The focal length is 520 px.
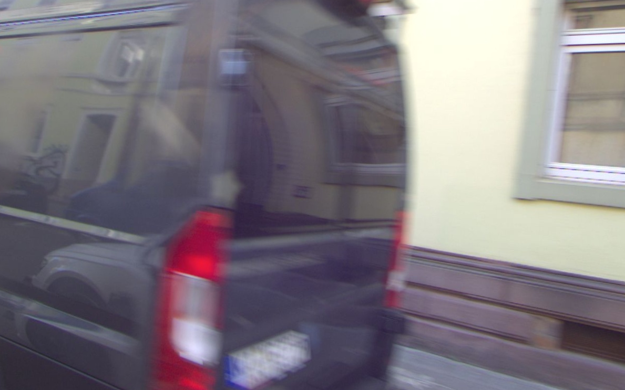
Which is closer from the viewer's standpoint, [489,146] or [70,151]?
[70,151]

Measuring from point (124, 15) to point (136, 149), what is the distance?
18.6 inches

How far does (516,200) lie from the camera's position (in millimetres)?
4958

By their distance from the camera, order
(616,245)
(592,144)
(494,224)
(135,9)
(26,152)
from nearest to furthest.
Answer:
(135,9)
(26,152)
(616,245)
(494,224)
(592,144)

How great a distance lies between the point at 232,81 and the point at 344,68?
3.05 feet

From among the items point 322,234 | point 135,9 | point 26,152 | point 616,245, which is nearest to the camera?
point 135,9

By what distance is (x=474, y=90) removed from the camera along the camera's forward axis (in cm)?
520

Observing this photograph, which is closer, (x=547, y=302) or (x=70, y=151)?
(x=70, y=151)

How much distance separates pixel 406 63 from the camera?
313 cm

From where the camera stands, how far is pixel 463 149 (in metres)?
5.23

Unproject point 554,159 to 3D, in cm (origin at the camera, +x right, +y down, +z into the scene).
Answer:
(226, -32, 498)

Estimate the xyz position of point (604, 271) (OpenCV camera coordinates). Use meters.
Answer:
(2.50, 0.63, 4.59)

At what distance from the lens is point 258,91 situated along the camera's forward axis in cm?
180

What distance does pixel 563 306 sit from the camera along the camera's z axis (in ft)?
15.0

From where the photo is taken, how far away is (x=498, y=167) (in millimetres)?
5066

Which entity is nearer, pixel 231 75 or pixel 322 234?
pixel 231 75

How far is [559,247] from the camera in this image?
15.6ft

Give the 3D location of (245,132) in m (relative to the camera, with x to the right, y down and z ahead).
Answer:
(-0.22, -0.20, 1.68)

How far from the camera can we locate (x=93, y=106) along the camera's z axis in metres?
1.80

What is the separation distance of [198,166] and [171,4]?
19.4 inches

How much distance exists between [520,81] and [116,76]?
166 inches

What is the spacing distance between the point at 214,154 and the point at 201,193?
153 mm

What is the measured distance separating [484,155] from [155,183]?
163 inches
